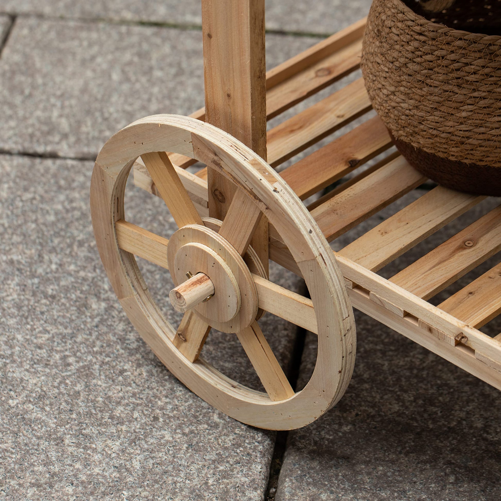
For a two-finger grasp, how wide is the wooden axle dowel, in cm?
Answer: Around 2.1 cm, I'd say.
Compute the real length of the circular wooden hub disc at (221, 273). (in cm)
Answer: close to 9.6 cm
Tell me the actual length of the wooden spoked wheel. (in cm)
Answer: It's about 28.2 cm long.
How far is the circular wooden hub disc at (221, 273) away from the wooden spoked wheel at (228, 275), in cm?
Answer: It's about 0.7 cm.
